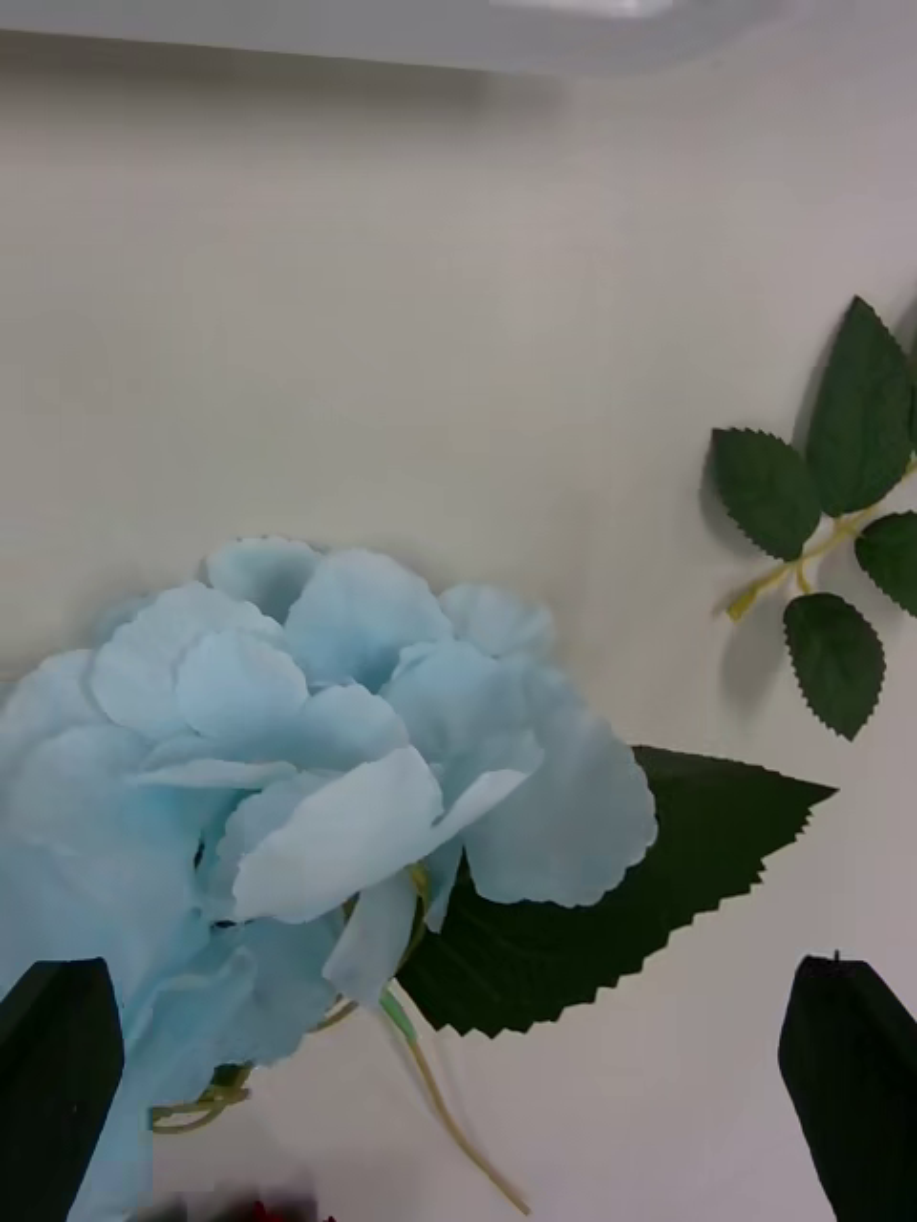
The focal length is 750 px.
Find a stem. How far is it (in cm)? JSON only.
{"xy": [425, 1066], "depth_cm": 25.1}
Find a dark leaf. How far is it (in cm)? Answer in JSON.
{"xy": [772, 493], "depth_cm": 21.3}
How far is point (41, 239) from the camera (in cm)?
13.7
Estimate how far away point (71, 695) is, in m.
0.152
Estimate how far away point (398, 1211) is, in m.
0.275
